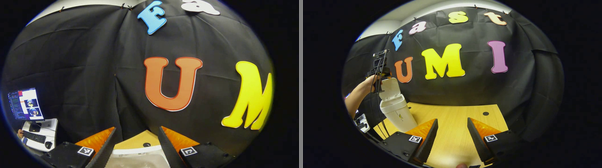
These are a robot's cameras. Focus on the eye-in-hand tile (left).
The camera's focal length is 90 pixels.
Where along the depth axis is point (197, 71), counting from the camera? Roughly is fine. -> I'd estimate 0.35 m.
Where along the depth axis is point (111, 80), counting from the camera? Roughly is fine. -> I'd estimate 0.65 m.
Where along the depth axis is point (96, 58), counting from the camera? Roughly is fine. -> I'd estimate 0.56 m.
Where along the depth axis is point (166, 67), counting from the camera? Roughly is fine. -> I'd estimate 0.45 m.
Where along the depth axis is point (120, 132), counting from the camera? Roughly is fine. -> I'd estimate 0.72 m.
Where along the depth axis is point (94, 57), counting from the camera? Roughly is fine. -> I'd estimate 0.55 m.
